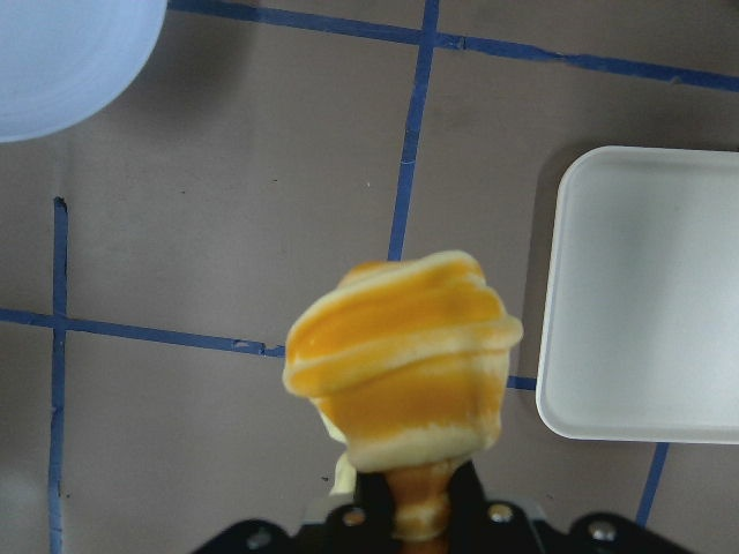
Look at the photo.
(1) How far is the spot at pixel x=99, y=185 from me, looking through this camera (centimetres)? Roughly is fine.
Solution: 39 centimetres
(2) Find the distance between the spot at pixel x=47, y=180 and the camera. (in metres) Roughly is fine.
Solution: 0.39 metres
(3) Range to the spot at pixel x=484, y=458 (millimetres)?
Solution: 430 millimetres
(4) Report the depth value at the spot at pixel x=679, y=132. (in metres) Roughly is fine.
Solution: 0.38 metres
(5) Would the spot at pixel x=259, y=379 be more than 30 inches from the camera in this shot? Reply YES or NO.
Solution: NO
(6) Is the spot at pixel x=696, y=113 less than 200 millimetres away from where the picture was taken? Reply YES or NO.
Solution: NO
